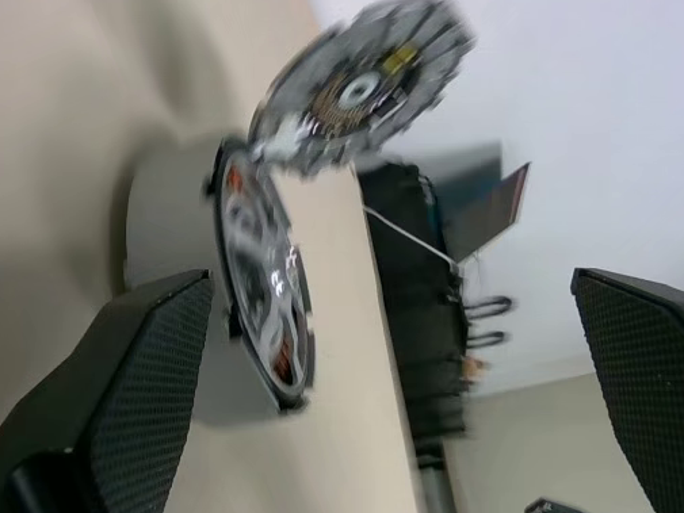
(1) Please identify which of the spot at pixel x=123, y=88 and the spot at pixel x=115, y=272 is nearest the camera.
Solution: The spot at pixel x=115, y=272 is nearer the lens.
(2) Could you tell me how far apart the spot at pixel x=159, y=203 and the spot at pixel x=115, y=272 really are? Give it in cm.
Solution: Straight line: 2.1 cm.
(3) Depth reading at the spot at pixel x=159, y=203? Give it in cm.
Solution: Roughly 13.9 cm.
(4) How much farther than the spot at pixel x=30, y=118 is the spot at pixel x=397, y=31 from the camera? Give it in cm.
Solution: The spot at pixel x=397, y=31 is 5.8 cm farther back.
(5) What's the distance to the spot at pixel x=300, y=64 from the camera position? Give it in cm.
Solution: 16.6 cm from the camera.
(6) distance camera the spot at pixel x=650, y=460
Give it in cm.
Solution: 7.9 cm or so.
